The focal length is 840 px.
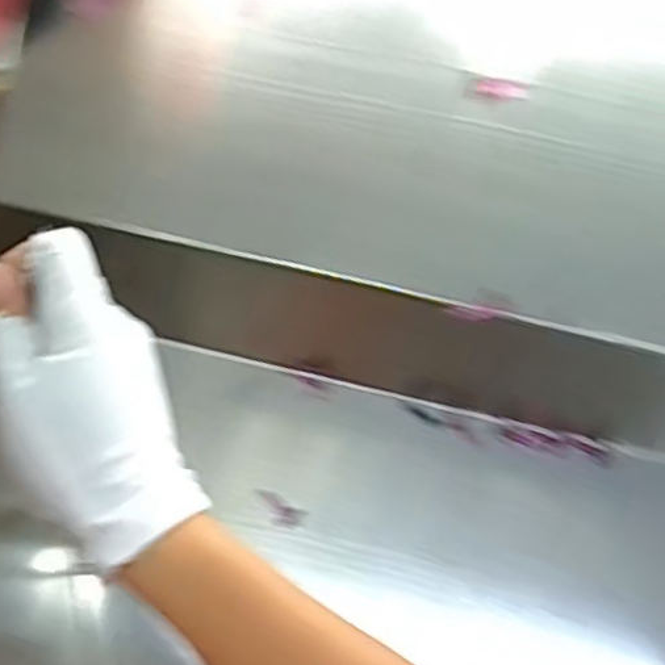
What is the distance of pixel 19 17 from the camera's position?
1.725ft

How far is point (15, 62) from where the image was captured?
51.6 centimetres

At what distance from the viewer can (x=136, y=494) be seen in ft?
0.968

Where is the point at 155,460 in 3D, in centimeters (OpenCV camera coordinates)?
(-6.7, 4.9, 30.8)

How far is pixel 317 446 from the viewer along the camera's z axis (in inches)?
23.25

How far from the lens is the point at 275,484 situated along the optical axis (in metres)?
0.581

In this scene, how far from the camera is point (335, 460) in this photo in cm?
59.1

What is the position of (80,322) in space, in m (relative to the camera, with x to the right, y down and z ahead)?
(-0.093, -0.003, 0.302)

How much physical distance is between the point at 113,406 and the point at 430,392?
365 mm

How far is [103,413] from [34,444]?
0.087 ft

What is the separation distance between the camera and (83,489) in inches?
11.31

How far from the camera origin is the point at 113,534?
0.941 feet

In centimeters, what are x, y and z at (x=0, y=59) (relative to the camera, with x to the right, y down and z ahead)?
(-20.3, -16.5, 50.8)

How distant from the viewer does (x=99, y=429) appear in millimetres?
293
